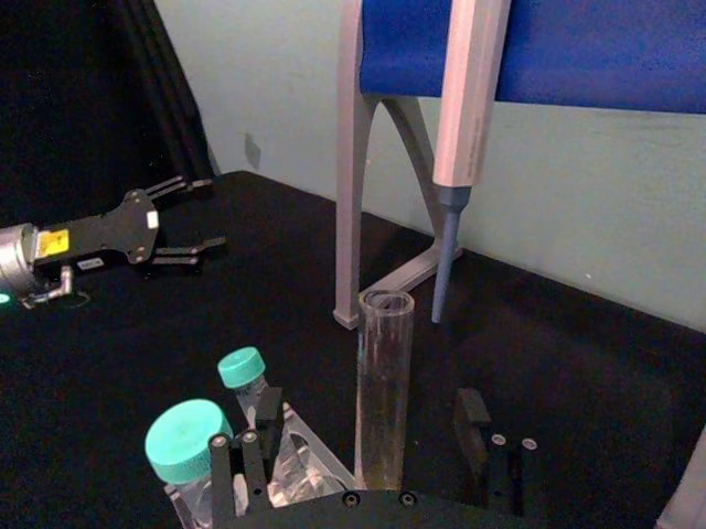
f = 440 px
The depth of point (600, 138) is 0.329m.
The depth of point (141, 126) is 0.920m.
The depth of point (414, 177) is 0.511m.
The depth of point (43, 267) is 0.342m.
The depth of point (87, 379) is 0.409m.
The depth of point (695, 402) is 0.285m.
